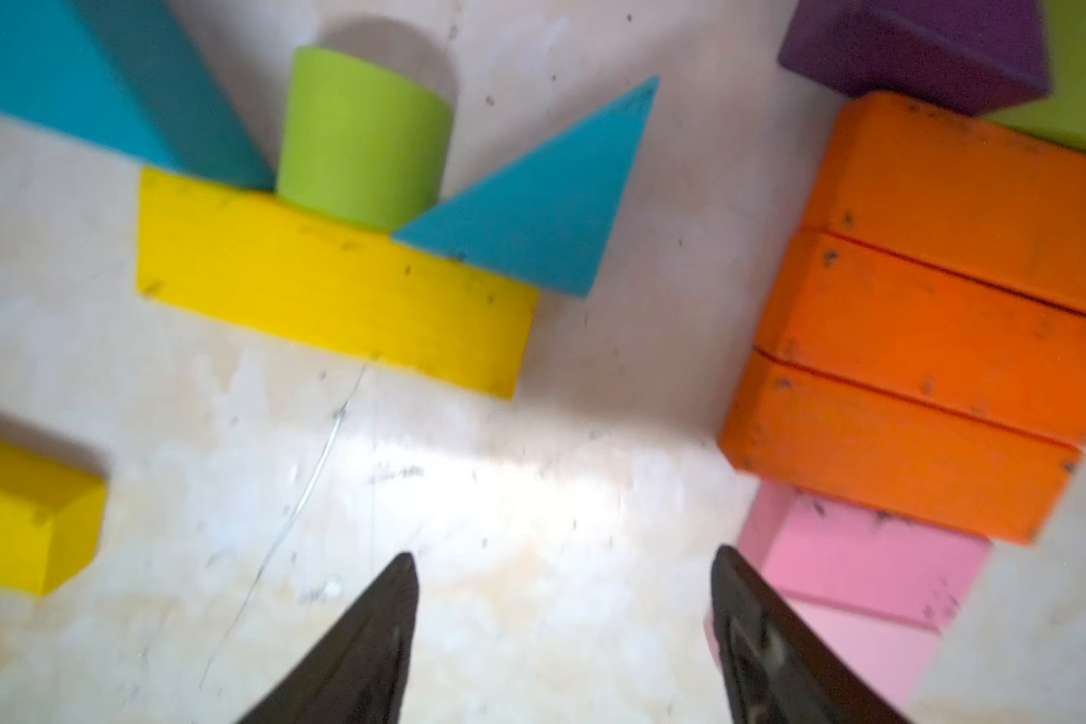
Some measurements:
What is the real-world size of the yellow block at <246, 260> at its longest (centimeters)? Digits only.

8.8

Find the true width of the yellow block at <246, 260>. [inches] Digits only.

1.1

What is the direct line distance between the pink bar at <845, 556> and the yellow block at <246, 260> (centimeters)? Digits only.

16.6

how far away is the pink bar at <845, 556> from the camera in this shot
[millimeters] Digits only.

115

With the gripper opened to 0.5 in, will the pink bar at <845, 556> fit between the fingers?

No.

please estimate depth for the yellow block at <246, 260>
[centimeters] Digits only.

9.4

